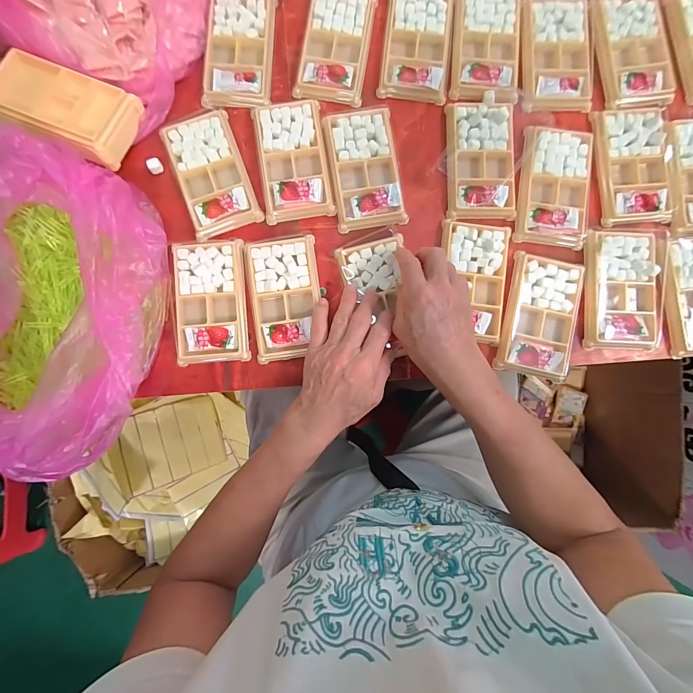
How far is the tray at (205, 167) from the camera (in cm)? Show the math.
Edge pixels: (192, 117), (232, 230)
Real size ~ 13.9 cm
Size in pixels = sqrt((232 - 192)**2 + (230 - 117)**2) = 120 px
Focal length ~ 340 px
Depth = focal length * real size / size in pixels = 340 * 13.9 / 120 = 39.4 cm
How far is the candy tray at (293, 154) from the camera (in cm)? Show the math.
Edge pixels: (284, 103), (301, 218)
Real size ~ 13.6 cm
Size in pixels = sqrt((301 - 284)**2 + (218 - 103)**2) = 116 px
Depth = focal length * real size / size in pixels = 340 * 13.6 / 116 = 39.9 cm
